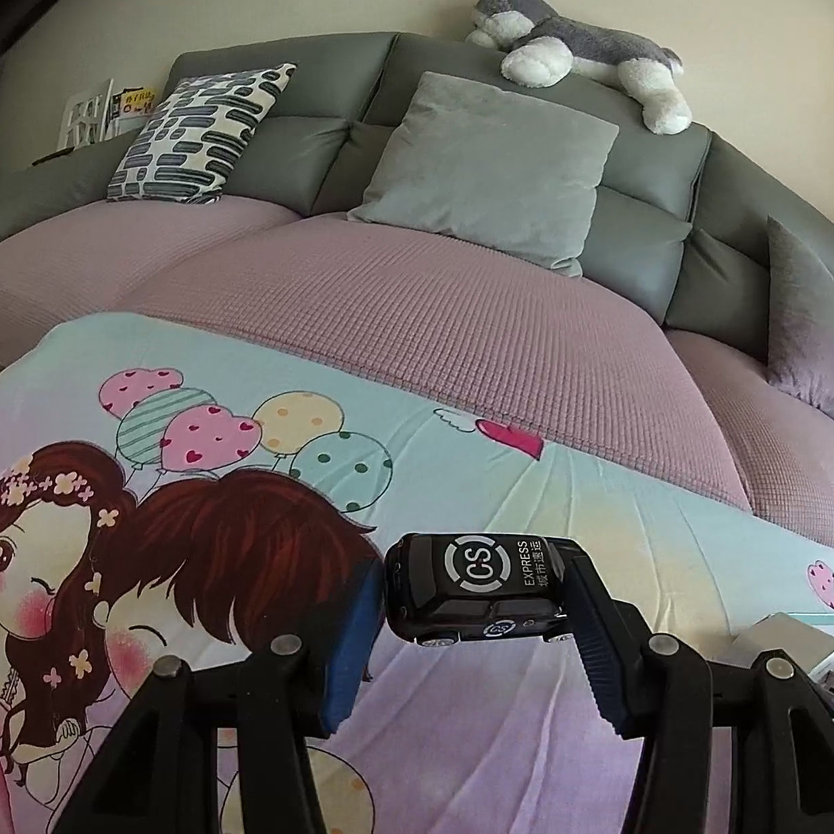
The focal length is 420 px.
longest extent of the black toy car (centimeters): 5.0
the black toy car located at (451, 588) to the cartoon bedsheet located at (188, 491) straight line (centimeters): 16.3
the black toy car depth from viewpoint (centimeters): 10.5
